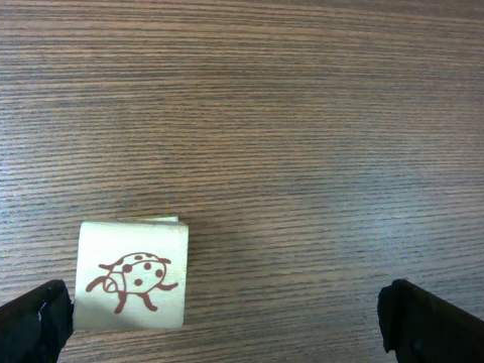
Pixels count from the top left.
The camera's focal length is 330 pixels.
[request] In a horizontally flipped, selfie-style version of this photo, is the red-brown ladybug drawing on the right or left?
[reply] right
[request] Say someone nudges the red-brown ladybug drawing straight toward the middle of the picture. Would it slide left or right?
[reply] right
